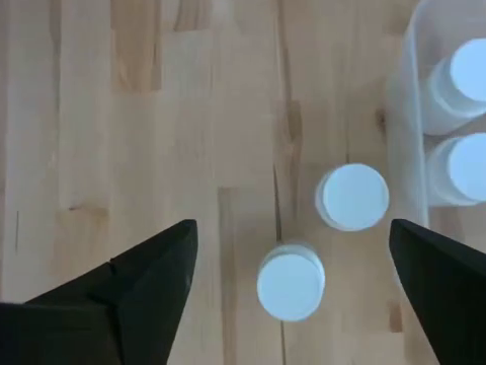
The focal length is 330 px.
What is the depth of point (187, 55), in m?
0.27
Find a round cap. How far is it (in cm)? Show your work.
Position in the image: (482, 158)
Edge pixels: (483, 133), (483, 201)
Size in pixels = 201 − 133 = 68 px
Actual size ≈ 3.5 cm
Distance from the camera = focal length × actual size ÷ size in pixels = 330 × 3.5 ÷ 68 = 17.0 cm
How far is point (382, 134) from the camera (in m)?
0.25
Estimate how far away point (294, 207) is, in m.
0.25
